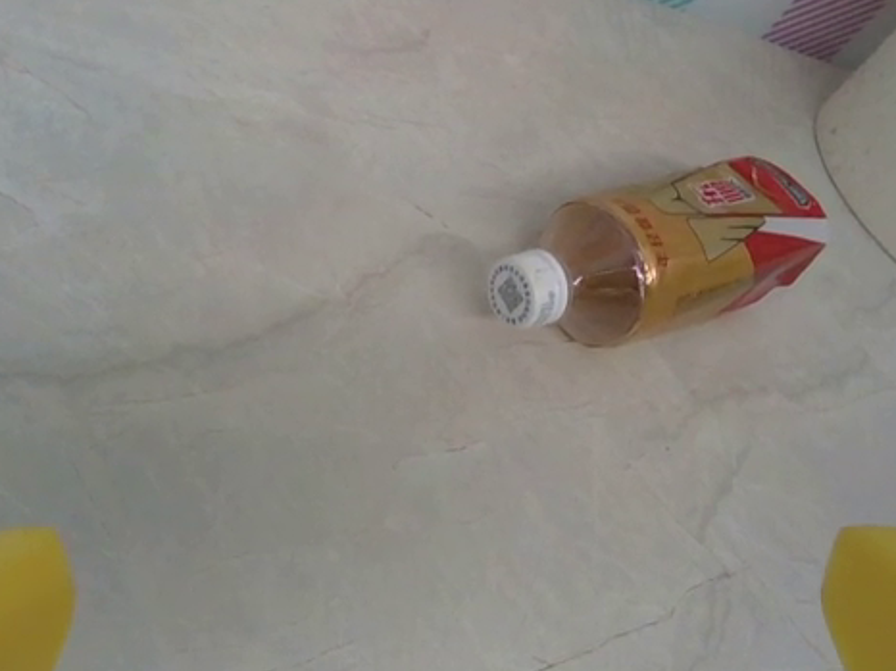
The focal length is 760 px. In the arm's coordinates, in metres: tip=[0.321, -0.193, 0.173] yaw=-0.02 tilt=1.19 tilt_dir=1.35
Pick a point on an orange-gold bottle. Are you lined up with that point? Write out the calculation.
Orange-gold bottle: at (647, 260)
Where the gripper would land, going straight down: below the image
Error right in the image ~ 0.129 m
Error up in the image ~ 0.163 m
Image right, in the arm's axes = (cos(yaw), sin(yaw)) = (cos(-0.02), sin(-0.02)) = (1.000, -0.020)
Image up, in the arm's axes = (-sin(yaw), cos(yaw)) = (0.020, 1.000)
Move = error right * image right + error up * image up = 0.129 * (1.000, -0.020) + 0.163 * (0.020, 1.000) = (0.132, 0.160) m
Goal = tip + move = (0.321, -0.193) + (0.132, 0.160) = (0.453, -0.033) m
Distance to move = sqrt(0.132**2 + 0.160**2) = 0.207 m
Lined up (within 0.02 m)? 0.207 >= 0.02, so no
